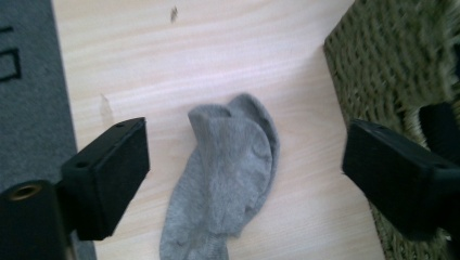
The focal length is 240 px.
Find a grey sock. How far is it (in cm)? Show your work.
Location: (228, 173)
Endpoints: (184, 172), (268, 191)
Apparent span = √((268 - 184)² + (191 - 172)²) = 86 px
Actual span ≈ 7.7 cm
Distance = focal length × actual span / apparent span = 240 × 7.7 / 86 = 21.5 cm
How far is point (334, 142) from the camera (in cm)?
21.9
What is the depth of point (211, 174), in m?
0.207
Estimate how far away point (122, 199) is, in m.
0.076
